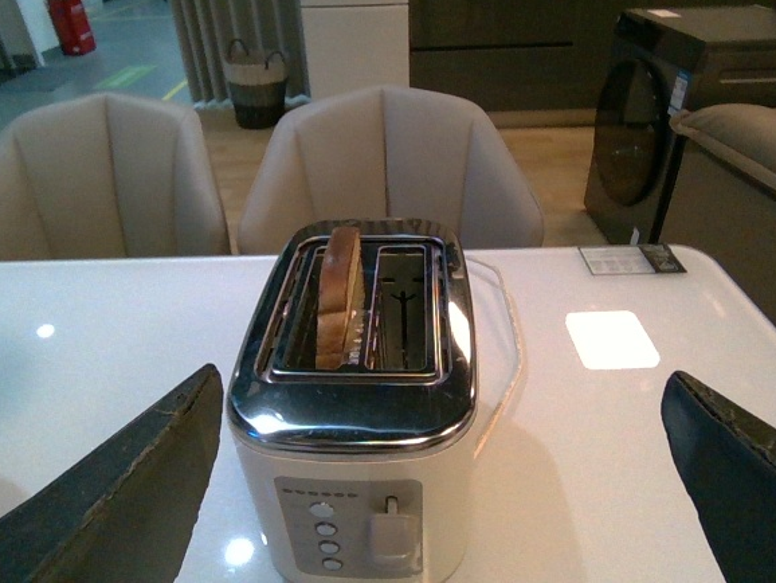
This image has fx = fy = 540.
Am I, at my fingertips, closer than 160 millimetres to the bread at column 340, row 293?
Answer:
Nope
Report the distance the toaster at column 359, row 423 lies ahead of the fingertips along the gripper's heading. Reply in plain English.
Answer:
Looks like 132 millimetres.
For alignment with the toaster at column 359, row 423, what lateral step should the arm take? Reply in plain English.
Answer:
From here, 29 millimetres to the left.
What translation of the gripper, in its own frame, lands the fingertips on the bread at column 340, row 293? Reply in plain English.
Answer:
It's 45 millimetres to the left, 118 millimetres down and 214 millimetres forward.
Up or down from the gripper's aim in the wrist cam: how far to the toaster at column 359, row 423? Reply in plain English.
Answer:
149 millimetres down.
